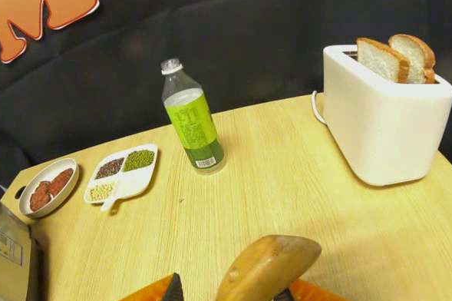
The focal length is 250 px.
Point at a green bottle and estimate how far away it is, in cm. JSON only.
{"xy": [192, 118], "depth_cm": 32.2}
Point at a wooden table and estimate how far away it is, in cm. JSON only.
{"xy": [345, 241], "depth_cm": 24.5}
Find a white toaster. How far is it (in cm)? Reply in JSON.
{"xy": [384, 118], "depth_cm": 21.2}
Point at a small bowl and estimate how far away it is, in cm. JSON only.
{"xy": [47, 187], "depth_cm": 48.2}
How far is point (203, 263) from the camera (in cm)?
27.3
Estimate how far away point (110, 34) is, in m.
0.424
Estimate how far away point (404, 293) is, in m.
0.171
